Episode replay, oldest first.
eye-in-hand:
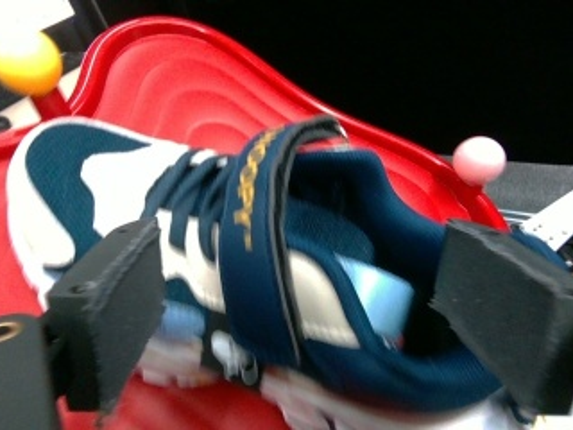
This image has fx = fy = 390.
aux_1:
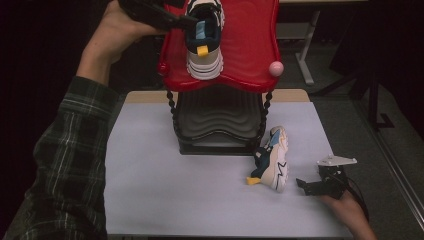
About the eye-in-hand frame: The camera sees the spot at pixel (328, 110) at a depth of twenty-nine centimetres.
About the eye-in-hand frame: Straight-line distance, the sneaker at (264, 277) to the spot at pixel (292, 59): one hundred fifty-four centimetres.
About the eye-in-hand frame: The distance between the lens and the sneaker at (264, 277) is eleven centimetres.
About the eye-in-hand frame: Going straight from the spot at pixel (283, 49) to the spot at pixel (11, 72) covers one hundred forty-five centimetres.
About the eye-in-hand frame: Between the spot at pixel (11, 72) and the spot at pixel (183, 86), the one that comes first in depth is the spot at pixel (11, 72).
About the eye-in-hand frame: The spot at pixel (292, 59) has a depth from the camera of one hundred fifty-two centimetres.
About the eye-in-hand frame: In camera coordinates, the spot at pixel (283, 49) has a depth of one hundred forty-nine centimetres.
